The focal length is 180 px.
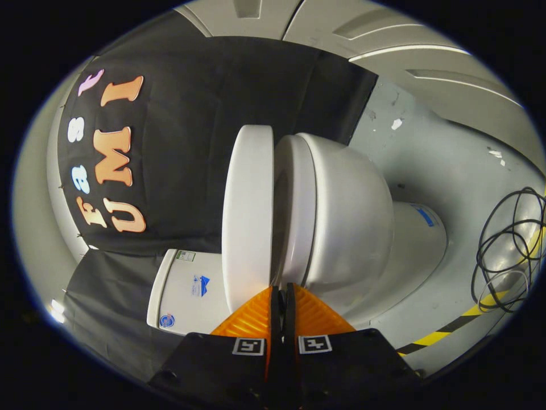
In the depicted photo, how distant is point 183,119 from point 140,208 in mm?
799

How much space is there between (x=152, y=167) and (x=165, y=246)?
0.81 meters

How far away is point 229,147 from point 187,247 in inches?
40.26

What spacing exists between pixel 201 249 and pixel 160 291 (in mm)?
1017

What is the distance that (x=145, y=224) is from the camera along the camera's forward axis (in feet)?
3.91

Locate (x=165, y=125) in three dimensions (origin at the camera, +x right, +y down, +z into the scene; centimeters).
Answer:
(-61.1, -51.2, 80.5)

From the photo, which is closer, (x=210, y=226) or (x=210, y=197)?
(x=210, y=197)

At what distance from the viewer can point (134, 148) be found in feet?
2.74

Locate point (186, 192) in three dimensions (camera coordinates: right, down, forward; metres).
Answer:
(-0.567, -0.093, 1.101)

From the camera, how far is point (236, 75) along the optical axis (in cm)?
70.1

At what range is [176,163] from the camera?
0.96 m

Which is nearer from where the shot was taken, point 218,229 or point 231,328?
point 231,328

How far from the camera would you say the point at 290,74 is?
0.73m

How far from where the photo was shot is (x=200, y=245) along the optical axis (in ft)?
4.69

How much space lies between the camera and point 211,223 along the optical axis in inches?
51.42

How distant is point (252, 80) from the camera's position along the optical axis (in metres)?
0.73

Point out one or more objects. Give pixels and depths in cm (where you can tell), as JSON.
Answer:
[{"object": "tank", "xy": [186, 290], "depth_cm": 48.2}, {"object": "seat", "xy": [293, 210]}, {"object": "bowl", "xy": [354, 216]}, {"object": "grey floor", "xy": [425, 165], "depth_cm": 44.2}, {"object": "black cloth wall", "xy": [186, 142], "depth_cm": 89.8}]

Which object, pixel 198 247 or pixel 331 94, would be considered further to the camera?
pixel 198 247
